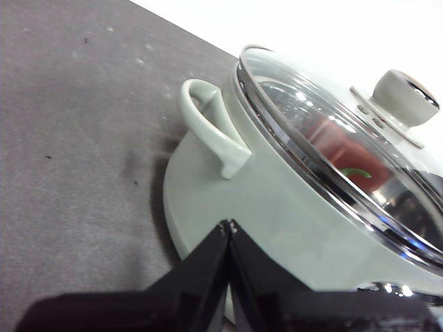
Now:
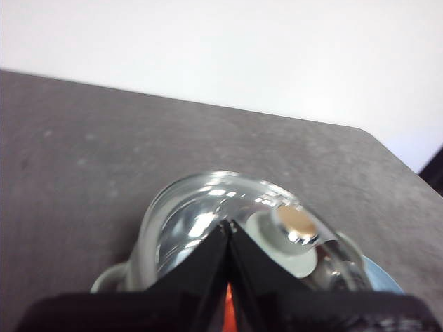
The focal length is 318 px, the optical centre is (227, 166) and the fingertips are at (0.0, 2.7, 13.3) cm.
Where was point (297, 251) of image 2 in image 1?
[422, 113]
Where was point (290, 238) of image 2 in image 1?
[420, 94]
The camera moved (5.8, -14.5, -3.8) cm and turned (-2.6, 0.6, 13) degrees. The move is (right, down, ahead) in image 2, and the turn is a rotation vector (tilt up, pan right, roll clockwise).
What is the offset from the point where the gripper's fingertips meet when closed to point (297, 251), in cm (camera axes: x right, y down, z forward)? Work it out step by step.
Match in image 1: (422, 113)
Lens distortion: small
With the camera's turn undone = (422, 113) rotated by (2.6, -0.6, -13) degrees = (401, 56)
Disparity in y = 56 − 251 = -195 px
Pixels from centre = 56 − 166 = -110 px
Depth = (focal length × move down − pixels from centre × move ahead) / disparity = (318 × (-14.5) − (-110) × (-3.8)) / (-195) = (-4611 − 418) / (-195) = -5029 / (-195) = 25.8 cm
Right of the camera = (x − centre x) × depth / focal length = (297 − 227) × 25.8 / 318 = 5.7 cm
Down from the camera = (y − centre y) × depth / focal length = (251 − 166) × 25.8 / 318 = 6.9 cm
From the fingertips = (right, down, depth) − fingertips = (5.7, 6.9, 25.8) − (0.0, 2.7, 13.3) = (5.7, 4.2, 12.5) cm
Would the fingertips close on that exact spot? no
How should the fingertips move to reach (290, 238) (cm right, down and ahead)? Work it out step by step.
Match in image 1: (420, 94)
Lens distortion: small
With the camera's turn undone = (420, 94) rotated by (2.6, -0.6, -13) degrees = (395, 37)
Disparity in y = 37 − 238 = -201 px
Pixels from centre = 37 − 166 = -129 px
Depth = (focal length × move down − pixels from centre × move ahead) / disparity = (318 × (-14.5) − (-129) × (-3.8)) / (-201) = (-4611 − 490.2) / (-201) = -5101.2 / (-201) = 25.4 cm
Right of the camera = (x − centre x) × depth / focal length = (290 − 227) × 25.4 / 318 = 5.0 cm
Down from the camera = (y − centre y) × depth / focal length = (238 − 166) × 25.4 / 318 = 5.8 cm
From the fingertips = (right, down, depth) − fingertips = (5.0, 5.8, 25.4) − (0.0, 2.7, 13.3) = (5.0, 3.1, 12.1) cm
Would the fingertips close on that exact spot? no
